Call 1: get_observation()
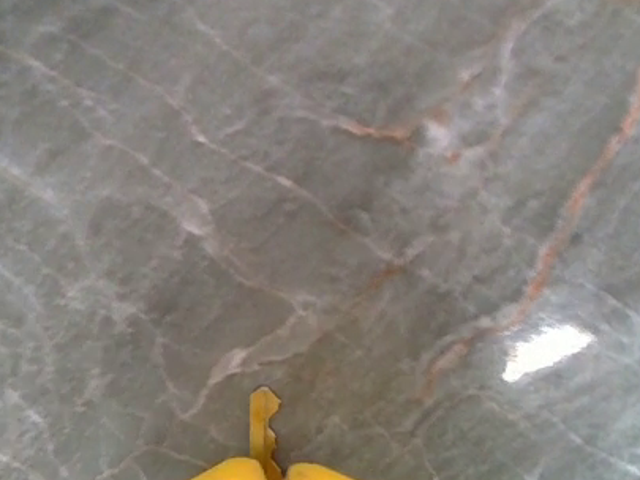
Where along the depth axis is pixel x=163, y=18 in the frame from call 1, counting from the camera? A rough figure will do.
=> 8 cm.
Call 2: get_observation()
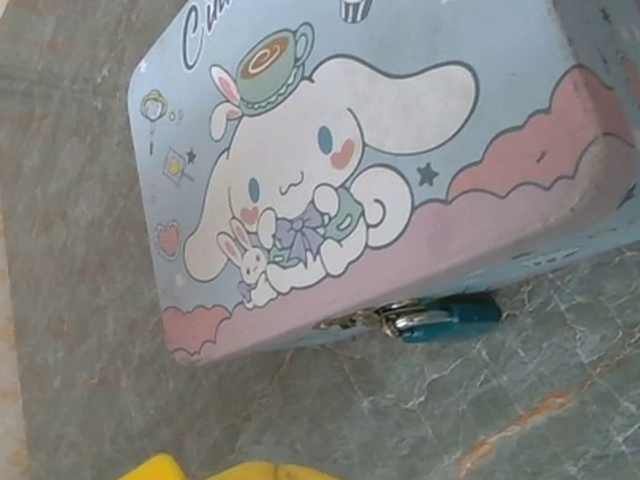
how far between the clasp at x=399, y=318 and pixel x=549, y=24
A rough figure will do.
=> 10 cm.
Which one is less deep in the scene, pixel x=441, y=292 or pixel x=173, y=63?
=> Pixel x=441, y=292.
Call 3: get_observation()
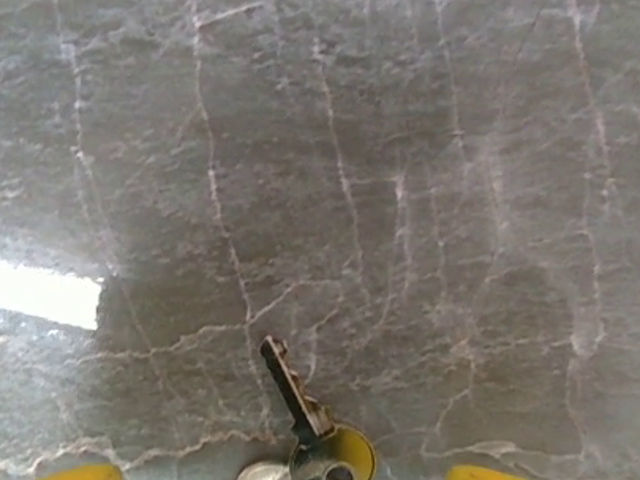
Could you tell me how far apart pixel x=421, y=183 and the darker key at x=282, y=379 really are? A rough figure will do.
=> 4 cm.
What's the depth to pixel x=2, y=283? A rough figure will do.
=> 9 cm.
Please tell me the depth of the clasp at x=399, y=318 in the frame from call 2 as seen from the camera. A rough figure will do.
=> 19 cm.
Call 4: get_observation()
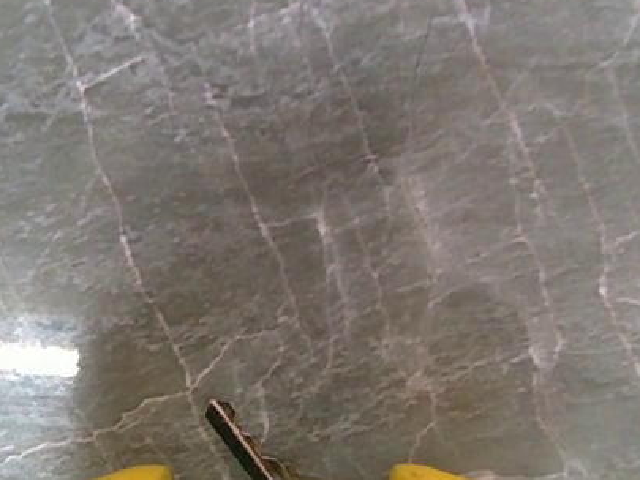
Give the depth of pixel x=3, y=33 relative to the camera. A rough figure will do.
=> 8 cm.
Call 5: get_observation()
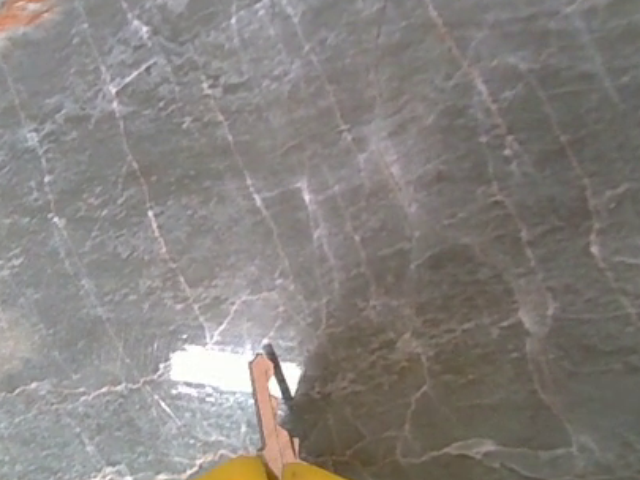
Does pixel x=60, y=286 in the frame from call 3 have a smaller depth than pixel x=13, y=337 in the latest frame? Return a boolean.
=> True
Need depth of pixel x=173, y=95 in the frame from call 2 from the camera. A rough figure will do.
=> 23 cm.
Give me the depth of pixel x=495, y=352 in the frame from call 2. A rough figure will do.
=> 22 cm.
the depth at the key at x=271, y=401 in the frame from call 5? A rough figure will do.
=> 10 cm.
